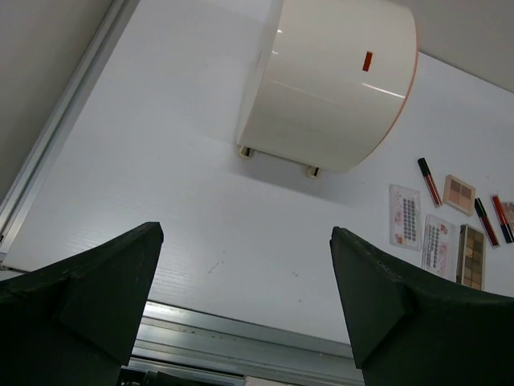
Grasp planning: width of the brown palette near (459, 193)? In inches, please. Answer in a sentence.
The estimated width of the brown palette near (459, 193) is 2.7 inches.
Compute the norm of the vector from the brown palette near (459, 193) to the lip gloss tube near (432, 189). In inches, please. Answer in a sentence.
Measured point to point, the brown palette near (459, 193) and the lip gloss tube near (432, 189) are 2.7 inches apart.
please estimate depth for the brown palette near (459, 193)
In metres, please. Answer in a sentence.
From the lens, the brown palette near (459, 193) is about 0.643 metres away.
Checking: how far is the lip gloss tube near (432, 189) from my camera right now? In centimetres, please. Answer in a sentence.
Seen from the camera, the lip gloss tube near (432, 189) lies at a depth of 62.7 centimetres.
